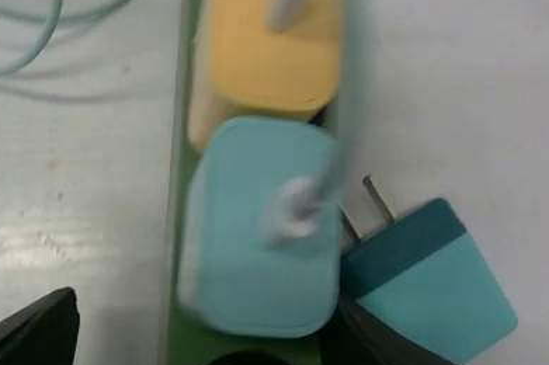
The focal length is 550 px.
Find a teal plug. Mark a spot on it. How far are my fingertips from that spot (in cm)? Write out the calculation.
Where the fingertips would meet: at (194, 304), depth ≈ 14.9 cm
Teal plug: at (420, 274), depth ≈ 15.7 cm
Ahead = object depth - fingertip depth = 15.7 - 14.9 = 0.8 cm
Right of the fingertips ≈ 6.4 cm
Down from the fingertips ≈ -0.7 cm
Total distance = √(ahead² + right² + down²) = √(0.8² + 6.4² + (-0.7)²) = 6.5 cm
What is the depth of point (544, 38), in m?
0.20
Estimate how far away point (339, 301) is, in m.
0.13
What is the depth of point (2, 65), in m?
0.18
